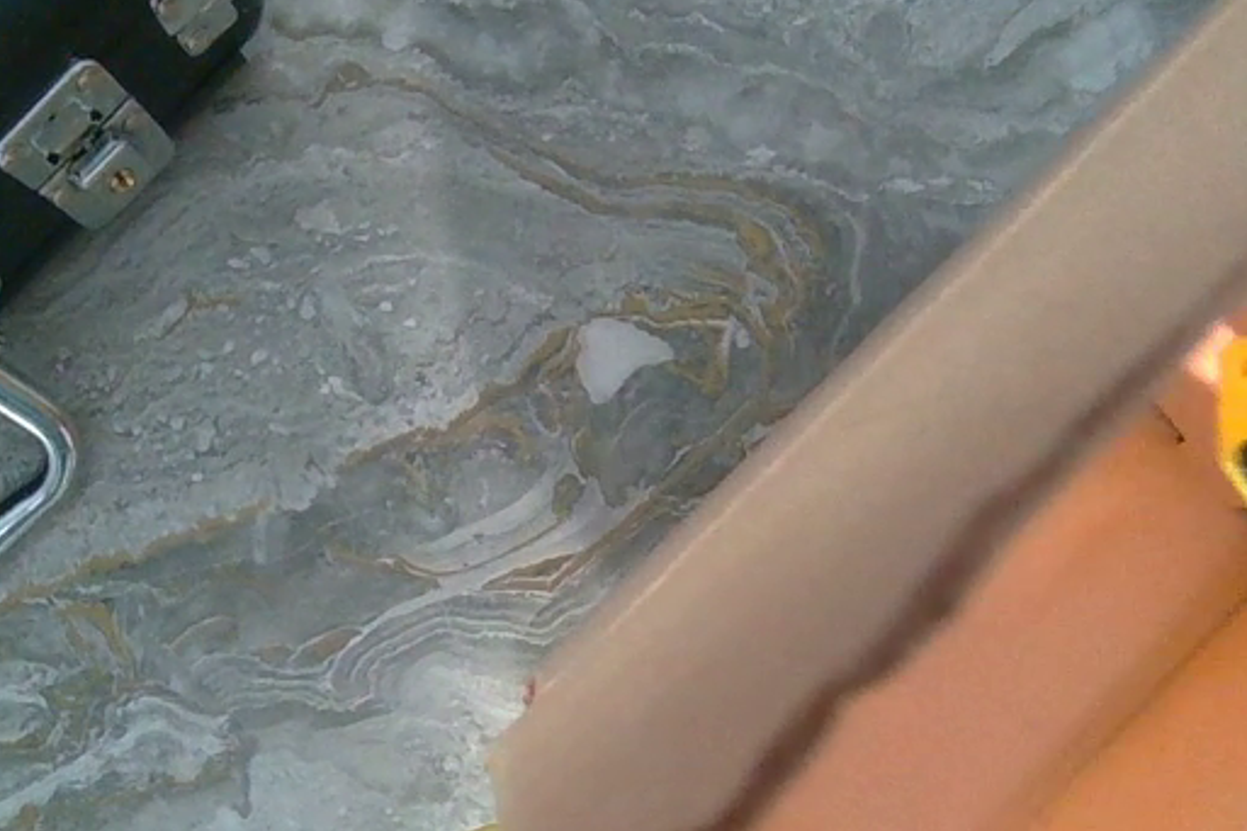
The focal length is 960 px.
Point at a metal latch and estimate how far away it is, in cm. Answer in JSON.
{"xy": [88, 144], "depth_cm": 18.7}
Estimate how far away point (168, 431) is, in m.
0.22
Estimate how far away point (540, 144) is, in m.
0.22
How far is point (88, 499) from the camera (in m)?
0.22
